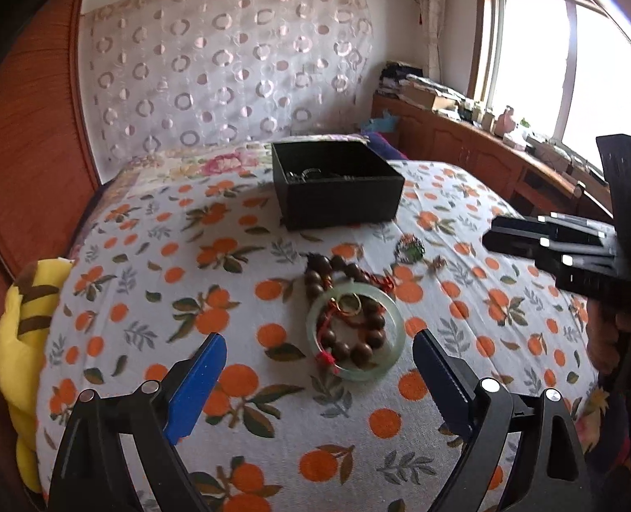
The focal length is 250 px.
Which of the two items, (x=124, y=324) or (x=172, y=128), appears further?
(x=172, y=128)

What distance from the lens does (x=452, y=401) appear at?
0.066 metres

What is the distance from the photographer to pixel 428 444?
0.379 feet

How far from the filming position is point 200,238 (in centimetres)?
25.0

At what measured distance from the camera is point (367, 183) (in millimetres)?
242

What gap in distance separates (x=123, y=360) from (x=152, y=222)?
7.34 inches

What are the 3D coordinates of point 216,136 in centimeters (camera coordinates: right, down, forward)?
(-80.9, -98.2, 178.7)

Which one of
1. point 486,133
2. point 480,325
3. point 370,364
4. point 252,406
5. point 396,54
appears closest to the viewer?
point 252,406

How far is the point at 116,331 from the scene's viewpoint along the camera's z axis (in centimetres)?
16.0

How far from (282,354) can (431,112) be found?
72.57 inches

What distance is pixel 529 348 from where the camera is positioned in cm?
16.1

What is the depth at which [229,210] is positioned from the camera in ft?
0.949

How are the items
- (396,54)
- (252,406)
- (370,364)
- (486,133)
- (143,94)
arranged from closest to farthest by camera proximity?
(252,406), (370,364), (486,133), (143,94), (396,54)

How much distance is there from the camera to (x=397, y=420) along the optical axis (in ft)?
0.428

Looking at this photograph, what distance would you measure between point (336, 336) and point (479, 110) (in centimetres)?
196.6

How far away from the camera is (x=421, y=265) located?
236mm

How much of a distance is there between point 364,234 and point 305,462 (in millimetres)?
218

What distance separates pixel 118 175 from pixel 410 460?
145.2 cm

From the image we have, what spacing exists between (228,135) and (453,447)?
2198 millimetres

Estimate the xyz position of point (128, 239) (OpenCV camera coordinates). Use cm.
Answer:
(-22.7, -2.2, 24.6)

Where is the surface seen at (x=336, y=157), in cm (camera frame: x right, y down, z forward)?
(3.0, -13.9, 33.9)

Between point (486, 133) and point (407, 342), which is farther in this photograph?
point (486, 133)

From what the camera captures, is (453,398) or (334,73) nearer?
(453,398)
